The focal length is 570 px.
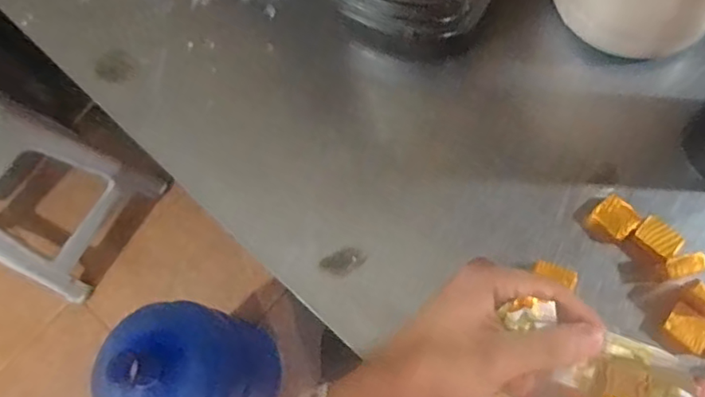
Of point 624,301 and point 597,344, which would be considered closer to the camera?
point 597,344

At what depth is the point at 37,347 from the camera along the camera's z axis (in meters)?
1.542

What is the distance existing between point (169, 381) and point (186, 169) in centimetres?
69.7

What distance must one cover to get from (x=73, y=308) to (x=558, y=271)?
4.756 ft

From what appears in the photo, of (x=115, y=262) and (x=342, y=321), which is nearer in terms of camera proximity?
(x=342, y=321)

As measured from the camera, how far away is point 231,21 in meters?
0.529

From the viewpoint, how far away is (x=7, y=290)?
1.717 m

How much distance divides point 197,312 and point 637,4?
0.926 meters

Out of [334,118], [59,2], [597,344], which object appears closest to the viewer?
[597,344]

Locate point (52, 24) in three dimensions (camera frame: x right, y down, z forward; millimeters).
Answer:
(-268, -159, 560)

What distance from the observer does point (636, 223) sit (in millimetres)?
395

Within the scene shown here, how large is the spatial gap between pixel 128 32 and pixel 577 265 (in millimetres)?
435

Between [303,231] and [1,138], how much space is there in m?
0.982

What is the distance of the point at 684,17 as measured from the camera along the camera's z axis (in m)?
0.397

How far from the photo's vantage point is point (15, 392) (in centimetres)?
151.9

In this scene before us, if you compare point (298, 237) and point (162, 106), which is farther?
point (162, 106)

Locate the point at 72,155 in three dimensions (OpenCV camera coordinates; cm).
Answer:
(-59.9, -9.4, 134.2)

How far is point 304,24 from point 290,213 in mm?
178

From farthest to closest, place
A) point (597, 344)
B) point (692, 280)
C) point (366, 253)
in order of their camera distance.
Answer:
point (366, 253), point (692, 280), point (597, 344)

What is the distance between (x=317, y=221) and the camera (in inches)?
17.74

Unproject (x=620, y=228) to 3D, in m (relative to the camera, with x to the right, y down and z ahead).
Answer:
(0.197, 0.022, 0.396)

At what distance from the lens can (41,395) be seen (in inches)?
60.46

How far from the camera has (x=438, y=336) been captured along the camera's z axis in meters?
0.309
